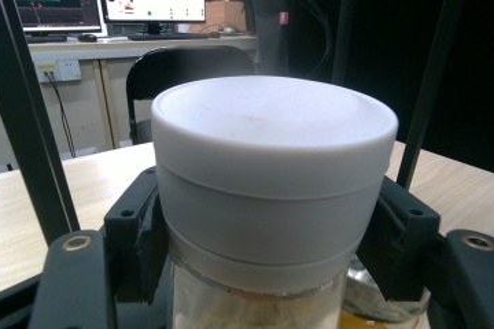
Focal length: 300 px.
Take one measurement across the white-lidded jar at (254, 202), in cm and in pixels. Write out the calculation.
Physical size ≈ 5.1 cm
Endpoints: (161, 202), (375, 202)
Apparent size = 375 - 161 = 214 px
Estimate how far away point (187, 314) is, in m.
0.084
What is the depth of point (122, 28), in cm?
179.0
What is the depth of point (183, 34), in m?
1.824
